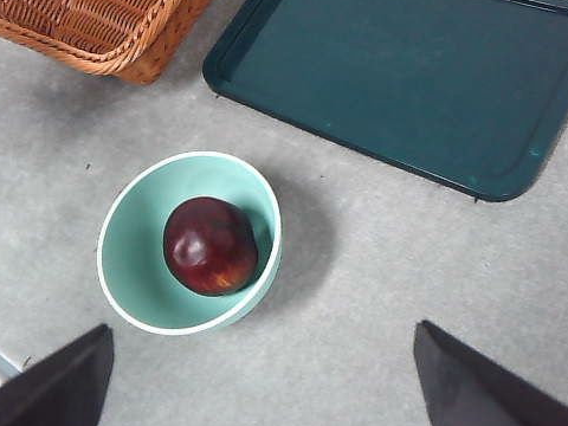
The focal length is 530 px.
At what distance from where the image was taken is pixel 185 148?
422mm

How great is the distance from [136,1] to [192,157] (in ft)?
0.725

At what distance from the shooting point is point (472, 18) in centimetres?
40.0

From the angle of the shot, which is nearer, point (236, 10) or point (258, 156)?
point (258, 156)

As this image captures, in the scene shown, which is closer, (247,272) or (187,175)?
(247,272)

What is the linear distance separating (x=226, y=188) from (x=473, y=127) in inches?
6.78

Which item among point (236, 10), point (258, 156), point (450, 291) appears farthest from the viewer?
point (236, 10)

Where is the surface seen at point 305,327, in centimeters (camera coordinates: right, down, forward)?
(1.4, 7.3, 34.1)

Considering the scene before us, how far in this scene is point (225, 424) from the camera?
0.329m

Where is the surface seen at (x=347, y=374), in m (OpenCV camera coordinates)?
(0.038, 0.097, 0.323)

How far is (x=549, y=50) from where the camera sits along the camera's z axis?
1.229 feet

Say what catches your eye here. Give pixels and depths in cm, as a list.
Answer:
- dark green tray [407, 59]: 40.0 cm

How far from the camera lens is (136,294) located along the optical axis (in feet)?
1.099

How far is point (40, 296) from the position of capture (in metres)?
0.397

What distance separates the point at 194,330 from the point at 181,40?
28.0cm

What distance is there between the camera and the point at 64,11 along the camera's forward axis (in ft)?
1.657

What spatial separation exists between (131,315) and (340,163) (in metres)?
0.176

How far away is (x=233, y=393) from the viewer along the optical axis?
335 millimetres
